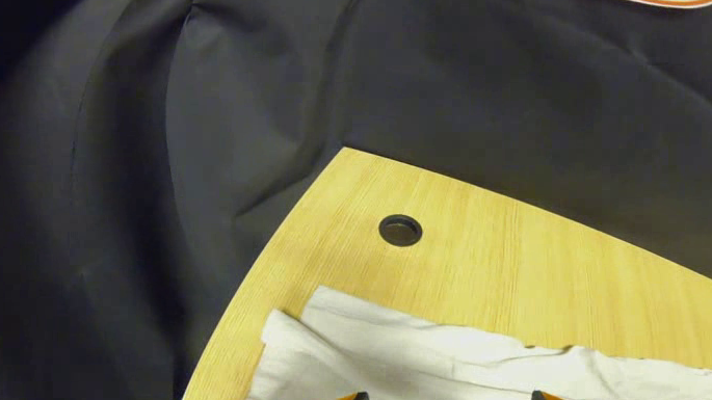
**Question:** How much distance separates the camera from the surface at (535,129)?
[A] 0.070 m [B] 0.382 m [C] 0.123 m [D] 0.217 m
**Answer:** B

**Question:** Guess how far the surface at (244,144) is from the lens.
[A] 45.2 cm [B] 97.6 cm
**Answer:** A

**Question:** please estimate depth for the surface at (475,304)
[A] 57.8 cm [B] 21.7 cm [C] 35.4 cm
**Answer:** C

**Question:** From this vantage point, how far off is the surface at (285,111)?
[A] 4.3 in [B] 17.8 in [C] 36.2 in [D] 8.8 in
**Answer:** B

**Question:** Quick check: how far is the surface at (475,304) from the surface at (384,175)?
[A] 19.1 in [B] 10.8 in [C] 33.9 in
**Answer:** B

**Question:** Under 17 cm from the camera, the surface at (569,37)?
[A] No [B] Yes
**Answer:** A

